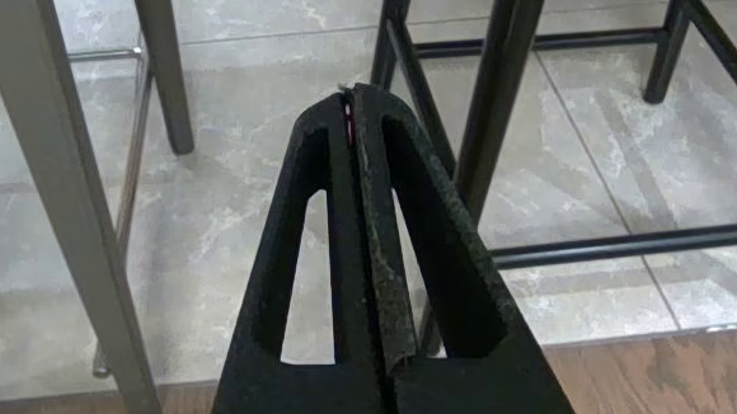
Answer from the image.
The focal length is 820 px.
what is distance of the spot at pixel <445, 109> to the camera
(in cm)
117.4 centimeters
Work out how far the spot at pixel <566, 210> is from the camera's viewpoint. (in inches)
41.4 inches
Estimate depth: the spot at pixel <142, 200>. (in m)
1.036 meters
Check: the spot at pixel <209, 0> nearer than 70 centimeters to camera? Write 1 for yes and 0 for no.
0
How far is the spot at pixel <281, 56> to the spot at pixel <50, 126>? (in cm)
76.8 centimeters
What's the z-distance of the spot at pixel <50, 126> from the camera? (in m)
0.504 meters
